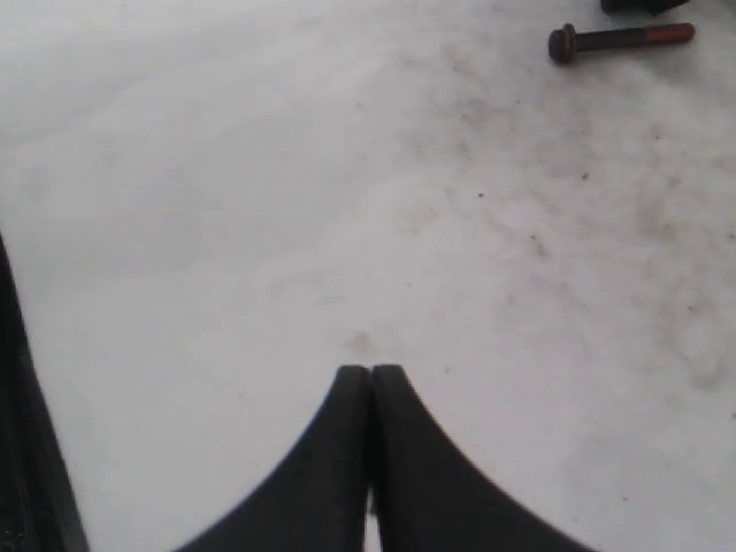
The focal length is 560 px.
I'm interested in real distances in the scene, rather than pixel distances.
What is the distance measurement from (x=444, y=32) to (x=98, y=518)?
0.989ft

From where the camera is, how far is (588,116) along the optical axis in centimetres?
28.9

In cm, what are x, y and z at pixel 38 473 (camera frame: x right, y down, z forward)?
(-12.9, 8.7, 22.2)

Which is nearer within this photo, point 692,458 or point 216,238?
point 692,458

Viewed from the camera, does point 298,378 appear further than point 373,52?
No

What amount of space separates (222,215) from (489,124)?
0.145 meters

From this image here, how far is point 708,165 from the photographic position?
0.263m

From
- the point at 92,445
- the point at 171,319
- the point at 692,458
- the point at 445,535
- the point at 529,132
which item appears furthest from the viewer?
the point at 529,132

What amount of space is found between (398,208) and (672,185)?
12.5 cm

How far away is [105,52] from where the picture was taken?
372mm

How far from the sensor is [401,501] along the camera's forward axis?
70 millimetres

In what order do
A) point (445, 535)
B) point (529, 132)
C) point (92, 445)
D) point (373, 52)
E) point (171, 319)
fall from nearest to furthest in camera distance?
point (445, 535) → point (92, 445) → point (171, 319) → point (529, 132) → point (373, 52)

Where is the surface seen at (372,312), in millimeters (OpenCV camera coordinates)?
(1, 27, 244)

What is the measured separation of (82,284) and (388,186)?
155 mm

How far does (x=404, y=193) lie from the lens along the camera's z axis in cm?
27.7

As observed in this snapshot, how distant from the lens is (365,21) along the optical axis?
355 millimetres

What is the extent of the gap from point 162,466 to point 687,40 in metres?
0.331

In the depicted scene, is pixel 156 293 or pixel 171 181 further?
pixel 171 181

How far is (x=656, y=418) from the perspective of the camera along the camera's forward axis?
0.207m

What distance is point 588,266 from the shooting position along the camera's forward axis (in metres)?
0.243

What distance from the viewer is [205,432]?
225 mm

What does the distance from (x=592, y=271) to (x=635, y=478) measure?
8.3 centimetres

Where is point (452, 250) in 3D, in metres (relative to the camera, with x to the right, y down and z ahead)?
(0.038, 0.000, 0.256)
